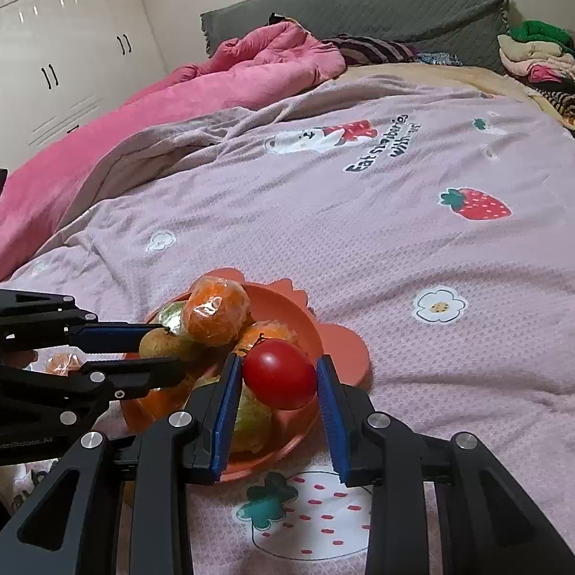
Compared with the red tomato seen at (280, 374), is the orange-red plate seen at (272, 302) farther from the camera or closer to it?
farther
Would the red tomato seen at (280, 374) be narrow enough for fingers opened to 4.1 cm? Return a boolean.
true
